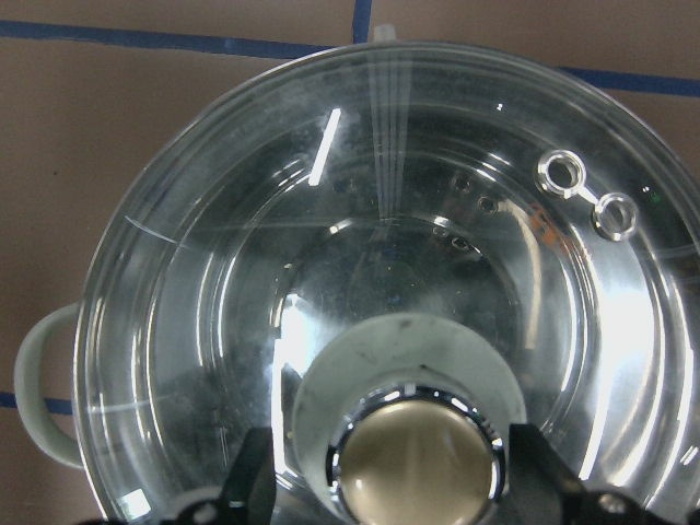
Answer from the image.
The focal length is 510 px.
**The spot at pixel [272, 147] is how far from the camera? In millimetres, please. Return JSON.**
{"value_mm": 193}

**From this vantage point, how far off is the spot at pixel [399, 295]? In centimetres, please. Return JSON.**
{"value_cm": 26.2}

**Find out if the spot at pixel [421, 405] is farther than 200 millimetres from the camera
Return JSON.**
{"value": false}

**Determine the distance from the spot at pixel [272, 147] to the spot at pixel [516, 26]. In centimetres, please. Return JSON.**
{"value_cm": 18.7}

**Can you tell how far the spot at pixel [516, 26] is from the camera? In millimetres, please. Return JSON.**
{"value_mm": 296}

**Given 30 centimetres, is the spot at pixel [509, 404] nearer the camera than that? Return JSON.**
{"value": true}

